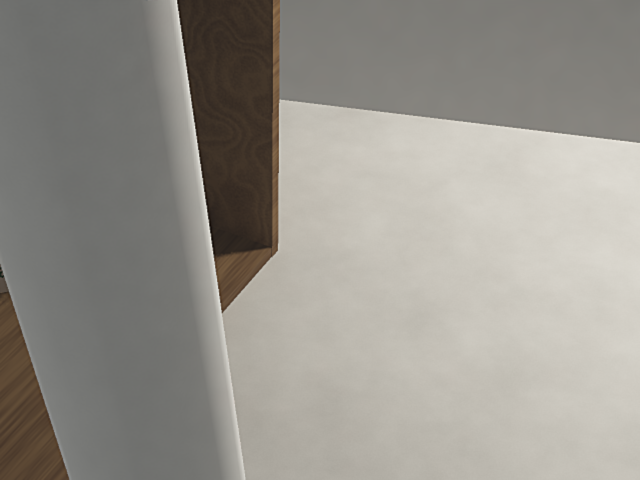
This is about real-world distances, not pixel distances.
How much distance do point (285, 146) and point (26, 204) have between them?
0.89 metres

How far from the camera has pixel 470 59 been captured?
8.721 ft

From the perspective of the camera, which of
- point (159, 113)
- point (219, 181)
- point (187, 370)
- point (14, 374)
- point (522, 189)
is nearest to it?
point (159, 113)

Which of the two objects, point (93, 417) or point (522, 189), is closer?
point (93, 417)

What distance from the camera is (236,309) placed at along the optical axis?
1.03m

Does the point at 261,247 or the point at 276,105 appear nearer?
the point at 276,105

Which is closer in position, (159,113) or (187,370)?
(159,113)

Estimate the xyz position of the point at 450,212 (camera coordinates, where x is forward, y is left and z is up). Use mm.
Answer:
(1126, -104, 22)

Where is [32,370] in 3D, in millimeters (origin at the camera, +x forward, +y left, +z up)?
(960, 195, -88)

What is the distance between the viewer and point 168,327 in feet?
1.14

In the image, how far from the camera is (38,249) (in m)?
0.32

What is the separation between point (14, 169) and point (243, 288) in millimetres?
750

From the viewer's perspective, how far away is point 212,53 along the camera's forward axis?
39.03 inches

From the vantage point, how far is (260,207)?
1053 mm

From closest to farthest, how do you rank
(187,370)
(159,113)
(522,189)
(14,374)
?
(159,113), (187,370), (14,374), (522,189)

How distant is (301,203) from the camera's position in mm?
1131

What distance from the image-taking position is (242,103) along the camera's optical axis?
3.295ft

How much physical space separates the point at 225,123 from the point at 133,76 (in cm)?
73.8

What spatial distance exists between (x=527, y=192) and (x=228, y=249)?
25.5 centimetres

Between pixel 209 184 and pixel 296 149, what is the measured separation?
0.474ft

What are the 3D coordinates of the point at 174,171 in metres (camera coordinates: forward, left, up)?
(0.316, 0.032, 0.015)

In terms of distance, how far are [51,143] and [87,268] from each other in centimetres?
4.0

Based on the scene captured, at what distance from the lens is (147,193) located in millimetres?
311
